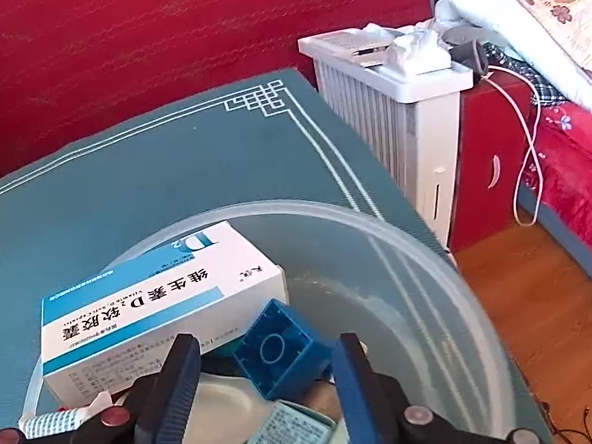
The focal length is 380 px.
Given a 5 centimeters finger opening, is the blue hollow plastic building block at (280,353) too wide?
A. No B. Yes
A.

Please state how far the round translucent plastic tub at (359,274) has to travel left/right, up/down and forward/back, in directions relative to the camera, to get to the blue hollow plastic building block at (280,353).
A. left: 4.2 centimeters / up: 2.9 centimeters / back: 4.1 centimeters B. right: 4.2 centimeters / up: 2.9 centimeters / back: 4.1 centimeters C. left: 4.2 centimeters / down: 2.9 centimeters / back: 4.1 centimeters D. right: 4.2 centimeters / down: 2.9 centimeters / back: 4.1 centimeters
C.

